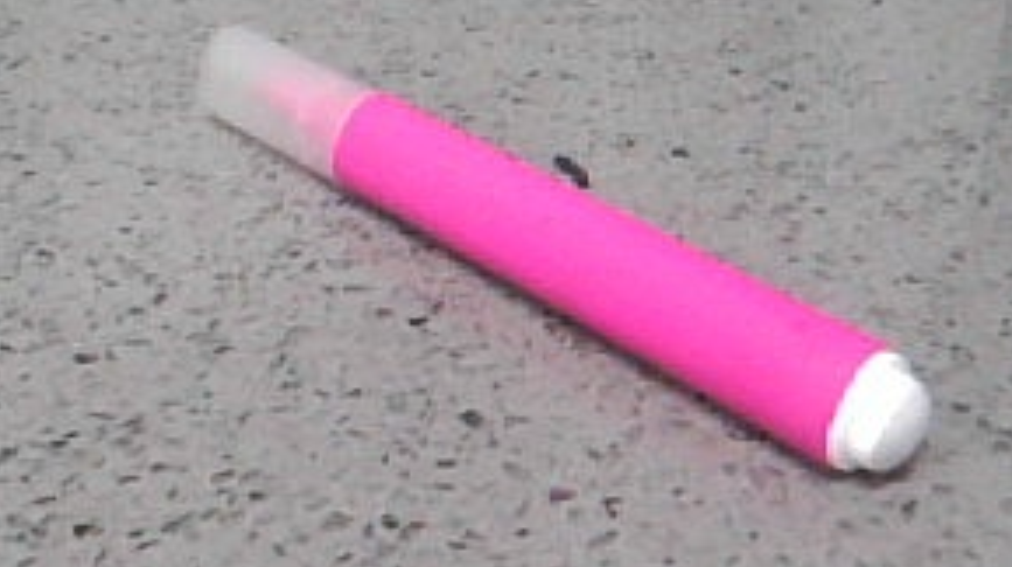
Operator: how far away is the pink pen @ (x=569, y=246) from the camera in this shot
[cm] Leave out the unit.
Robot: 22.7
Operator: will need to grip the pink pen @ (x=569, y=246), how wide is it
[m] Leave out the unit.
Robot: 0.016
